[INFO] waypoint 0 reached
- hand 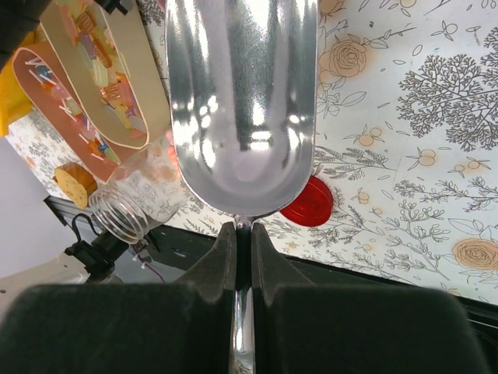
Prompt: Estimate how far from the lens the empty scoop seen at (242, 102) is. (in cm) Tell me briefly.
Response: Estimated at 12.1 centimetres.

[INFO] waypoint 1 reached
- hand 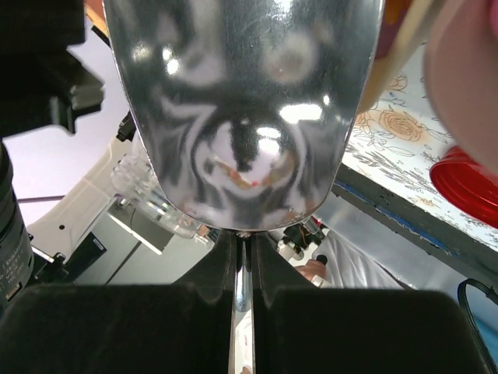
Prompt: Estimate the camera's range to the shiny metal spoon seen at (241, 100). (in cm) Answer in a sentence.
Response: That's 8.0 centimetres.

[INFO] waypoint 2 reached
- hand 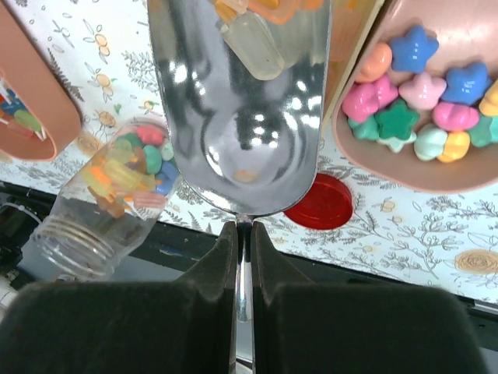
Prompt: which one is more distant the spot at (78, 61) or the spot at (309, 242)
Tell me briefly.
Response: Looks like the spot at (309, 242).

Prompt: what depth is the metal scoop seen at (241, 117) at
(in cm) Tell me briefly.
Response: Roughly 11.3 centimetres.

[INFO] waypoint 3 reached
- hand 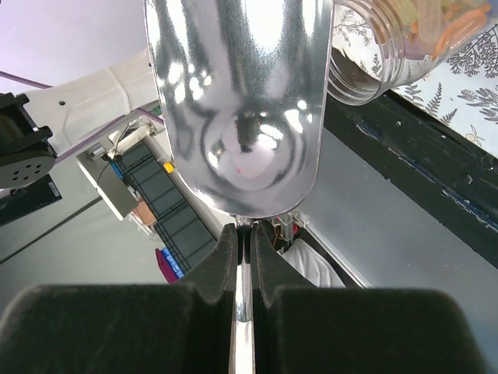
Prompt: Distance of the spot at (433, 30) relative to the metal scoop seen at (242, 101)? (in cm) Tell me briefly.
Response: Around 14.8 centimetres.

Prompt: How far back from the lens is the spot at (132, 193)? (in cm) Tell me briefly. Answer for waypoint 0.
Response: 28.0 centimetres.

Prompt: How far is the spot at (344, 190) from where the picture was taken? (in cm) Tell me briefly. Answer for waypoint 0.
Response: 29.4 centimetres, roughly.

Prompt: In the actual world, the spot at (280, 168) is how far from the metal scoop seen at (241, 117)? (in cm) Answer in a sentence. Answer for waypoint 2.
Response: It comes to 2.5 centimetres.

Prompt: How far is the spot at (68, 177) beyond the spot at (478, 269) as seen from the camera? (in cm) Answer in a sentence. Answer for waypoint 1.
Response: The gap is 49.6 centimetres.

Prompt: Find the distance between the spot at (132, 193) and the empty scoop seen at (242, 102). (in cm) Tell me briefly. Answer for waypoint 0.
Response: Looks like 19.4 centimetres.

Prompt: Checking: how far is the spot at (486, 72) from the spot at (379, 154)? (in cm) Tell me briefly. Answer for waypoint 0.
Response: About 8.8 centimetres apart.

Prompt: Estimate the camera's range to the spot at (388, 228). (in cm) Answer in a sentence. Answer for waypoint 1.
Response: The depth is 40.4 centimetres.

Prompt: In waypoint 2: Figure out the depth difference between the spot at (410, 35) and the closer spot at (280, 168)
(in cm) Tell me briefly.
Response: Just about 3.6 centimetres.

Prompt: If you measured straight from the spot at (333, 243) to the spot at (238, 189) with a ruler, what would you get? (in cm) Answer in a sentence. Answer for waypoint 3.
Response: My estimate is 68.7 centimetres.

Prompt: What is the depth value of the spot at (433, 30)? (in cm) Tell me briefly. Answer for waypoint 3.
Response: 18.0 centimetres from the camera.

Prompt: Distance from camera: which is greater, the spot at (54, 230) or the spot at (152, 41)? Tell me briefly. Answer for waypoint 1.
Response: The spot at (54, 230), by depth.

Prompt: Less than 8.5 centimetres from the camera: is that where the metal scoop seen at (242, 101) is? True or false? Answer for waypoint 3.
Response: False.

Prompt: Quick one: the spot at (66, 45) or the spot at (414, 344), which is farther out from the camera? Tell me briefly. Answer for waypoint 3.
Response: Looks like the spot at (66, 45).

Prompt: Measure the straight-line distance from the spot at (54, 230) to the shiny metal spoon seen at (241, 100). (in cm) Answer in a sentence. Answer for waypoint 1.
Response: I'd say 40.8 centimetres.

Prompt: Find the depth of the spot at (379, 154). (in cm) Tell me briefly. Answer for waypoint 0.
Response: 25.2 centimetres.

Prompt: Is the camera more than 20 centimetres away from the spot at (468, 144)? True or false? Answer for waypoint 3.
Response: True.

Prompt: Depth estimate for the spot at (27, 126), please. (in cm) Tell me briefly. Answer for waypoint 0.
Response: About 58.1 centimetres.

